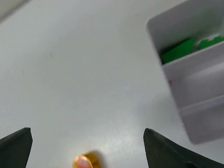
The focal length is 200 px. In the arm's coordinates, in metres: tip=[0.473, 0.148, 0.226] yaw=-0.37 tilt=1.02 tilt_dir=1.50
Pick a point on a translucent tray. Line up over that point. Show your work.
Translucent tray: at (210, 96)
Spot straight below the gripper: (144, 127)
Gap right in the picture ≈ 0.100 m
Gap up in the picture ≈ 0.047 m
Picture right, in the arm's axes = (cos(yaw), sin(yaw)) = (cos(-0.37), sin(-0.37)) = (0.932, -0.362)
Picture up, in the arm's axes = (-sin(yaw), cos(yaw)) = (0.362, 0.932)
Move = gap right × picture right + gap up × picture up = 0.100 × (0.932, -0.362) + 0.047 × (0.362, 0.932) = (0.110, 0.008) m
Target = tip + move = (0.473, 0.148) + (0.110, 0.008) = (0.583, 0.156) m
Length of the move = √(0.110² + 0.008²) = 0.110 m
Already lined up (within 0.02 m)? 0.110 ≥ 0.02, so no
